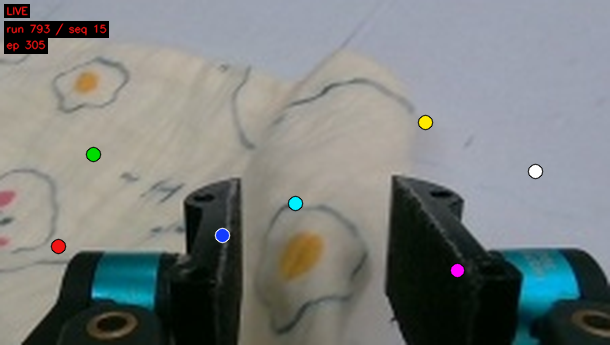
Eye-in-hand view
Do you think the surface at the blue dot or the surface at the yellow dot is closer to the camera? surface at the blue dot
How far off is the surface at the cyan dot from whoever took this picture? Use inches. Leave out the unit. 6.0
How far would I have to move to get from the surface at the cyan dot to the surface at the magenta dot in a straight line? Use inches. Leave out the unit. 3.1
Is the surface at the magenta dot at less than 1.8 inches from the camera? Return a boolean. false
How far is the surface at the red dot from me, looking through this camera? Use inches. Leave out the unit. 7.3
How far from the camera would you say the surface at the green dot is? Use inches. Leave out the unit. 8.2
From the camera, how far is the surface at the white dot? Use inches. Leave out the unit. 6.8
